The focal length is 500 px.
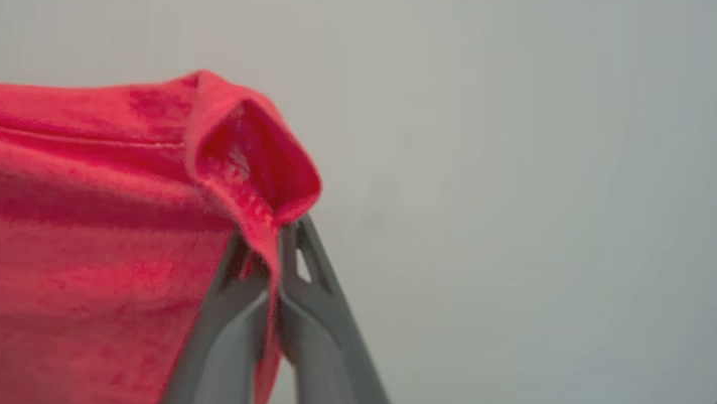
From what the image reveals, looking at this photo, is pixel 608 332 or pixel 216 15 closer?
pixel 216 15

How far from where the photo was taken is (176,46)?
0.348 meters

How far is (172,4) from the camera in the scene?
12.96 inches

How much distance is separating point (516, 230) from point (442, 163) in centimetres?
8.8

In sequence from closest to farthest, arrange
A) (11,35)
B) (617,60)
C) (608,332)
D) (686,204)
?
(11,35)
(617,60)
(686,204)
(608,332)

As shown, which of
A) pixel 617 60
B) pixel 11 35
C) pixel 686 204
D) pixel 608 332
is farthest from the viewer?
pixel 608 332

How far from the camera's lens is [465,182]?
42.6 cm

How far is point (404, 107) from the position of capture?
15.40 inches

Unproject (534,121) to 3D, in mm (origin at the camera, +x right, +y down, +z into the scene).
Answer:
(129, -61, 399)

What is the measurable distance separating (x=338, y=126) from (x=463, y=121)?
0.310 feet

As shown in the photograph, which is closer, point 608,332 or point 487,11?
point 487,11

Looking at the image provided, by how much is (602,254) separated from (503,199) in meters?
0.103

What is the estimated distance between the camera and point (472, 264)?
1.535 ft

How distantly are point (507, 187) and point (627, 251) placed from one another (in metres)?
0.123

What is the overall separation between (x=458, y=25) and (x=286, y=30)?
12.1 cm

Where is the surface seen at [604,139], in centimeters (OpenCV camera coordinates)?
(18.1, -4.8, 40.9)

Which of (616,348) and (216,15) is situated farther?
(616,348)

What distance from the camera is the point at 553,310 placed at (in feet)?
1.637

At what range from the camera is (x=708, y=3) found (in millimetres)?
366

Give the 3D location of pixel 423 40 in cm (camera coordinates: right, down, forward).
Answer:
(4.6, -11.6, 36.5)

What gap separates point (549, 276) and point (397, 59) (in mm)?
240

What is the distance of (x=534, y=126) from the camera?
40.2 centimetres

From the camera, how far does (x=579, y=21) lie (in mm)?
365
